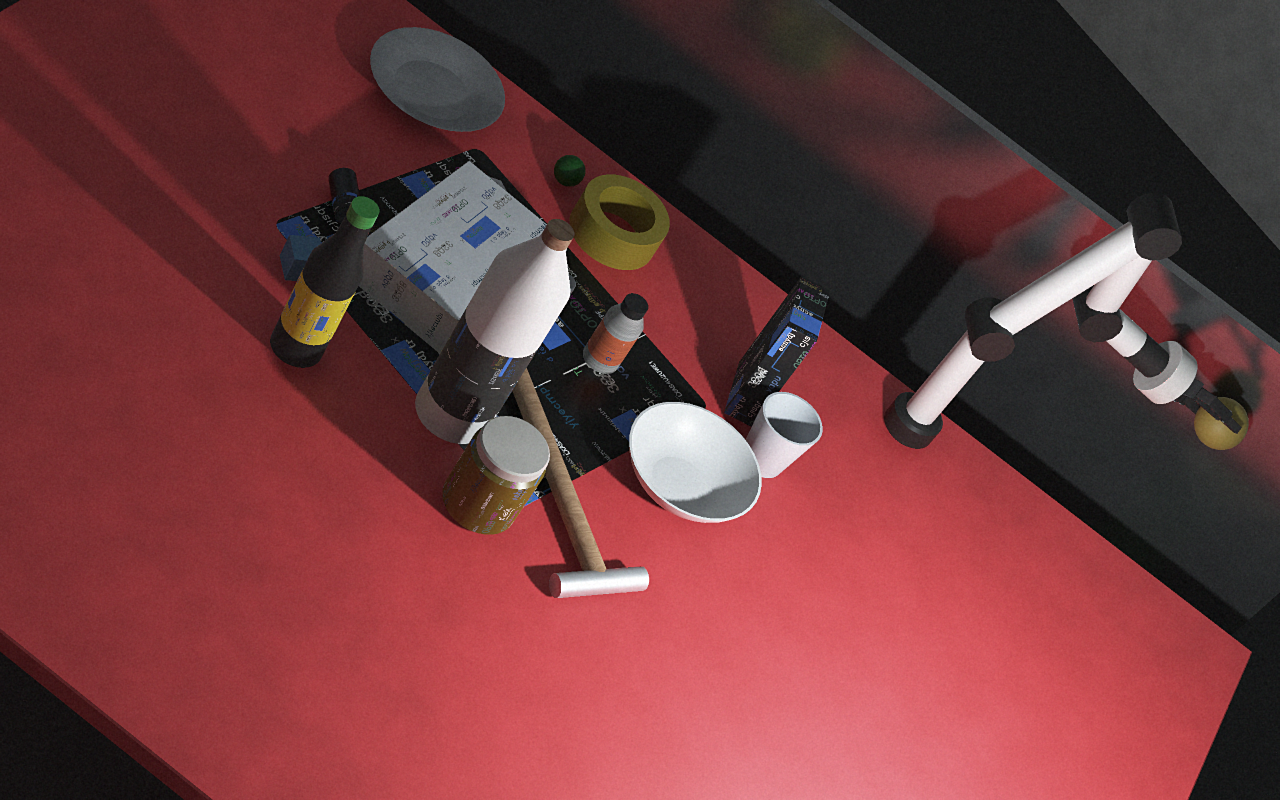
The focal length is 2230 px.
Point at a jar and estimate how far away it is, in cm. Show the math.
Position in the image: (496, 475)
Endpoints: (462, 525), (529, 424)
Size in pixels = sqrt((529 - 462)**2 + (525 - 424)**2) = 121 px
Real size ~ 13.1 cm
Depth = focal length * real size / size in pixels = 2230 * 13.1 / 121 = 241.4 cm
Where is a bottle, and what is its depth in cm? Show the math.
Position in the image: (497, 335)
Endpoints: (466, 309), (536, 349)
Size in pixels = sqrt((536 - 466)**2 + (349 - 309)**2) = 81 px
Real size ~ 8.5 cm
Depth = focal length * real size / size in pixels = 2230 * 8.5 / 81 = 234.0 cm
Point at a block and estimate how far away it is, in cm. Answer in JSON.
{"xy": [296, 255], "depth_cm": 247.6}
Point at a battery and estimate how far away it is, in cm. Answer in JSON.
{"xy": [342, 191], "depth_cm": 257.9}
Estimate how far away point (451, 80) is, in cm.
282.5
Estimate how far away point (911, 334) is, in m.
3.003
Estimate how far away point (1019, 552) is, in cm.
273.7
